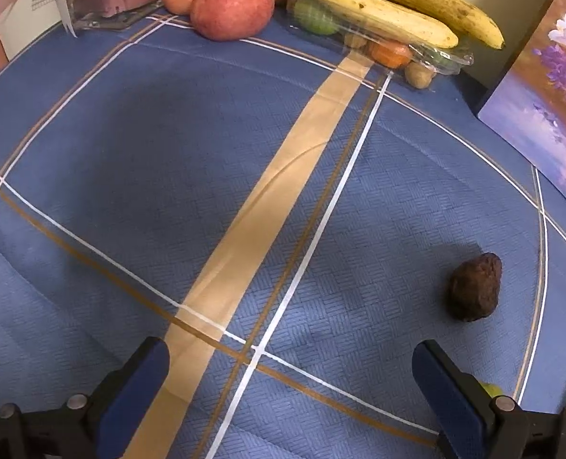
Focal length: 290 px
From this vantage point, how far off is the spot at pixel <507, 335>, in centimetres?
15.2
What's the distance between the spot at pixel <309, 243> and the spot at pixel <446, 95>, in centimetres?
22.6
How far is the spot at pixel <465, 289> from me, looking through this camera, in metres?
0.138
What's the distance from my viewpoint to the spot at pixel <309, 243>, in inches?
6.2
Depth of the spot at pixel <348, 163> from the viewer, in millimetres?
181
